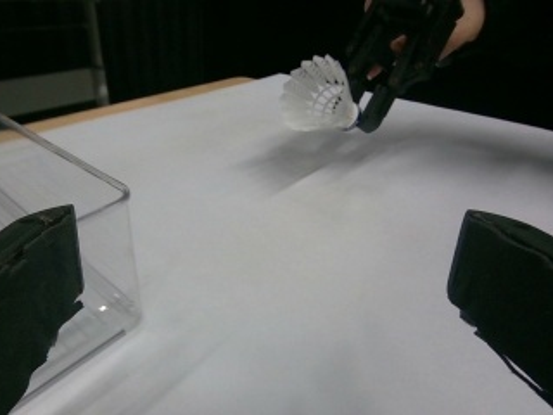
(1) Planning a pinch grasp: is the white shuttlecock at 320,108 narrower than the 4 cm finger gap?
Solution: Nope.
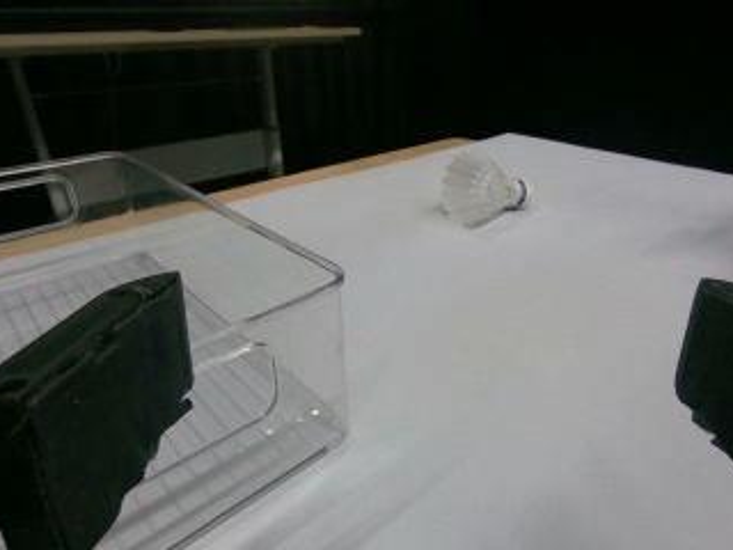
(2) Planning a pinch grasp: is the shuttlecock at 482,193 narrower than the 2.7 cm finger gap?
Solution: Nope.
